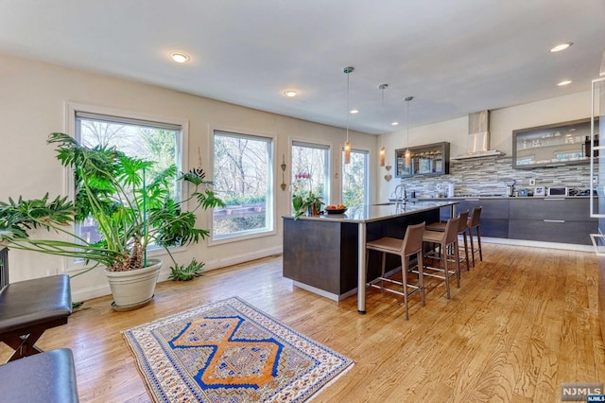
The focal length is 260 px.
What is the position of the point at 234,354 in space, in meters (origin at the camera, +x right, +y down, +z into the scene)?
(-0.49, 1.12, 1.93)

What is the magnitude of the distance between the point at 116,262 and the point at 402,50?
3746mm

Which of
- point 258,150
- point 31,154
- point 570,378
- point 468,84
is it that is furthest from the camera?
point 258,150

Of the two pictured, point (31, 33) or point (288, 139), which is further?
point (288, 139)

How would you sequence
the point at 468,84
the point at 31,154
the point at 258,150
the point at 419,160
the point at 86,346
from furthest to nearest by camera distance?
the point at 419,160, the point at 258,150, the point at 468,84, the point at 31,154, the point at 86,346

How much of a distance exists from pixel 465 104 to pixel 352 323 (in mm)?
4452

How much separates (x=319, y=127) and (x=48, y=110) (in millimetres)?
4284

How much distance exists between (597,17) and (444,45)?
1.18m

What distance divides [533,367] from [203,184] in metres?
3.94

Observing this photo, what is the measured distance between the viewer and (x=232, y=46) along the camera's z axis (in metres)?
2.62

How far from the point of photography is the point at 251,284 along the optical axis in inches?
134

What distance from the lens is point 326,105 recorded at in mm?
4516

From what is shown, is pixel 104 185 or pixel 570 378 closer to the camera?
pixel 570 378

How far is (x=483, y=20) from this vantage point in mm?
2250

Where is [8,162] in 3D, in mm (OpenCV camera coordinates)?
(-2917, -389, 2611)

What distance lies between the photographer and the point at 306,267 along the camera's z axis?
3.07 metres

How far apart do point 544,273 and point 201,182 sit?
4700 mm

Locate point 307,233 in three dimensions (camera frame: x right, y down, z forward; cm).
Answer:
(6, 36, 302)

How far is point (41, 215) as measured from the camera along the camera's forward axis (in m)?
2.44

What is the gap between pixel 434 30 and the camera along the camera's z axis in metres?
2.39

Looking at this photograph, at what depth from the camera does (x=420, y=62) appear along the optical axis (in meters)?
3.03

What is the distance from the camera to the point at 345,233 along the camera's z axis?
275 centimetres
